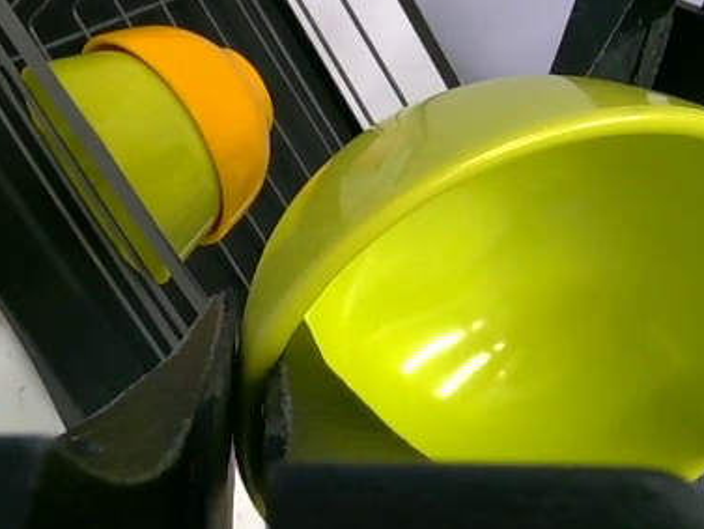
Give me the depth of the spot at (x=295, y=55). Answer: around 499mm
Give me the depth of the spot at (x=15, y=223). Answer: around 357mm
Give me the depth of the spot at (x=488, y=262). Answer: around 177mm
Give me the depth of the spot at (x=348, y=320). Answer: around 171mm
